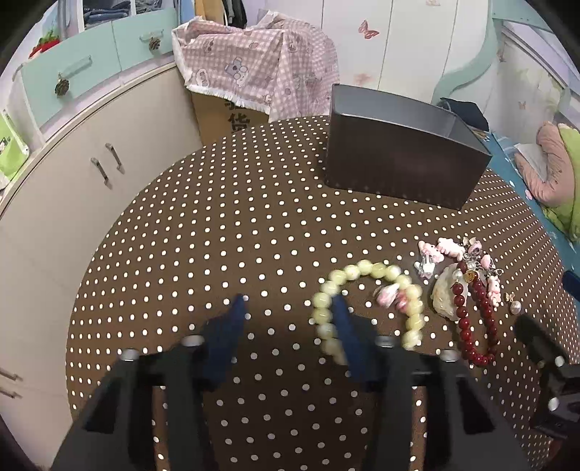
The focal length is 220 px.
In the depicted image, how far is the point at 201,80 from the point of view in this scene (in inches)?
25.61

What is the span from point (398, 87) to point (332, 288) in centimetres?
155.5

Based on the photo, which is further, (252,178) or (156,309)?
(252,178)

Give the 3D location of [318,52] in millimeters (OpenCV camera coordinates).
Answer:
(132, -907, 775)

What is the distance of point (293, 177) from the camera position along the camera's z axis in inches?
7.68

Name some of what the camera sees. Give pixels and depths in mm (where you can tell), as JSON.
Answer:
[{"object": "brown polka-dot table", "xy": [218, 236], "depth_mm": 158}, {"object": "dark red bead bracelet", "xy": [475, 322]}, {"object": "open dark box", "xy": [402, 156], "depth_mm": 145}, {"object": "cupboard", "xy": [73, 174]}, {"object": "pale green bead bracelet", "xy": [366, 308]}, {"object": "pearl earring", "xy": [515, 307]}]

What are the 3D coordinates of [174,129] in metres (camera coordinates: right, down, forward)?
(-0.485, -0.472, 0.751)

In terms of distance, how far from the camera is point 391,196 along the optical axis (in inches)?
7.09

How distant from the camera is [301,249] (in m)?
0.151

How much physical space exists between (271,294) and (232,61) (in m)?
0.836

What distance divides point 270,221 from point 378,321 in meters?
0.102

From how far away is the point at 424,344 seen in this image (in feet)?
0.359

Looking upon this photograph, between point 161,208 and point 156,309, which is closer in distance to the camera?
point 156,309

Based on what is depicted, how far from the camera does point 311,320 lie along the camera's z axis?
12.3 centimetres

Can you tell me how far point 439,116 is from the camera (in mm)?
178

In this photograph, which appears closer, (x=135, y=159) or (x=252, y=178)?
(x=252, y=178)

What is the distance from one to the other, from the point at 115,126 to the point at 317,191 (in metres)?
0.716

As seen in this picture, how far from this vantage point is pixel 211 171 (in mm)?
204
